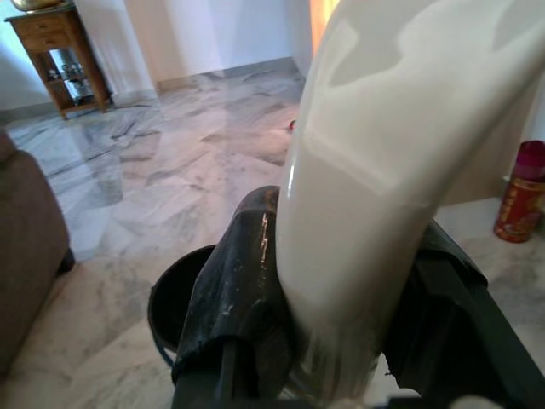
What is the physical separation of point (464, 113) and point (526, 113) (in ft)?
3.967

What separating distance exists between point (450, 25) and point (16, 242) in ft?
3.632

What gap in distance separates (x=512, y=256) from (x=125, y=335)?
3.716ft

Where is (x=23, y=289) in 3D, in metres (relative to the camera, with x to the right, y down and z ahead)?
(-0.664, 0.238, 0.912)

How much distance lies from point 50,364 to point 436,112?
3.845 feet

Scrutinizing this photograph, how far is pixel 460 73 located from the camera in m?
0.060

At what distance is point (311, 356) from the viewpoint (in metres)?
0.067

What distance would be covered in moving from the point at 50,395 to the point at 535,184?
1365 mm

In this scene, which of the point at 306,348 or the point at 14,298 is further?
the point at 14,298

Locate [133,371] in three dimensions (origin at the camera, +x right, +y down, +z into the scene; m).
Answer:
(-0.362, 0.446, 0.887)

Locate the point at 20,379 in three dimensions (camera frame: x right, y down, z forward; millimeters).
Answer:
(-666, 475, 910)

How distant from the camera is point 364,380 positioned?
75 millimetres

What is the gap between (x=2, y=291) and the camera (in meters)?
0.844

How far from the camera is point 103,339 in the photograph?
0.969m

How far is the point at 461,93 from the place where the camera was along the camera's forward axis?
6.1 centimetres

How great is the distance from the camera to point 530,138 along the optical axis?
102.0 centimetres

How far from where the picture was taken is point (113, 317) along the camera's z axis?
1.022 m

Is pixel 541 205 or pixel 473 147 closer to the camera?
pixel 473 147

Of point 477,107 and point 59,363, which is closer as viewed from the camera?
point 477,107

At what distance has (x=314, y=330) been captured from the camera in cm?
6.4
